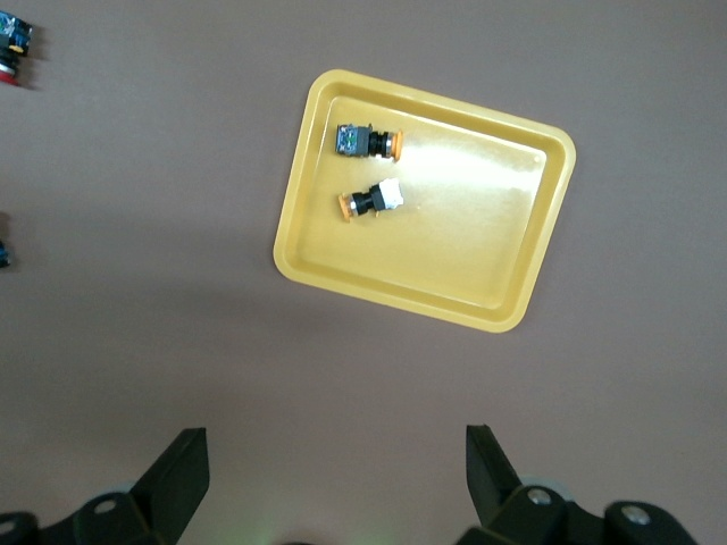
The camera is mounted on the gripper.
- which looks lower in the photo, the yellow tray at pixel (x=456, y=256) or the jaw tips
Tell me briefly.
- In the photo, the jaw tips appear lower than the yellow tray at pixel (x=456, y=256).
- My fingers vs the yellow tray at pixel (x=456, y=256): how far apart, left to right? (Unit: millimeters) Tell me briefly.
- Roughly 133mm to the right for the yellow tray.
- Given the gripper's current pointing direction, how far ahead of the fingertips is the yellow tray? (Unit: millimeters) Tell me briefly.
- Still 421mm.
